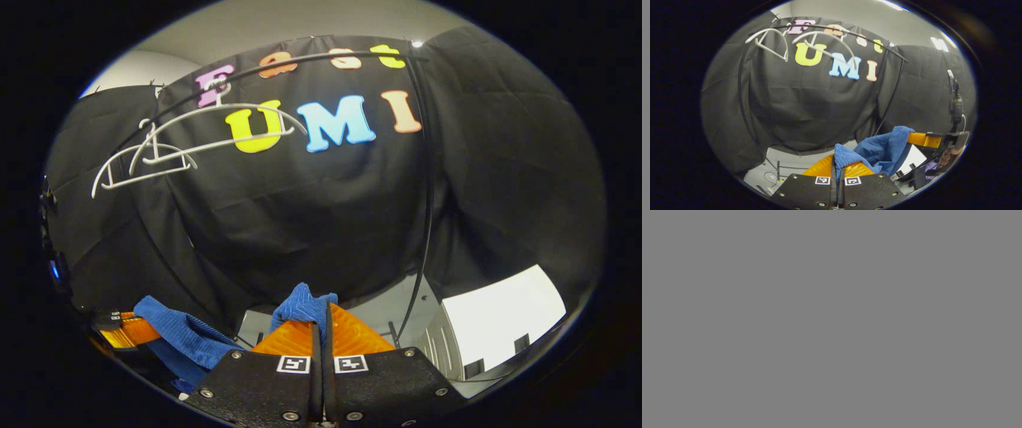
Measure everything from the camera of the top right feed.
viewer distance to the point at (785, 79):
75.4 cm
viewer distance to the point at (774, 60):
63.2 cm
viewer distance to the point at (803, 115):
96.5 cm
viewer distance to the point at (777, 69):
68.4 cm
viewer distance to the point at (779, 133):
95.7 cm
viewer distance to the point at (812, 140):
115.8 cm
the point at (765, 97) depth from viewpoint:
73.6 cm
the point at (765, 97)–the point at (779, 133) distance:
53.4 cm
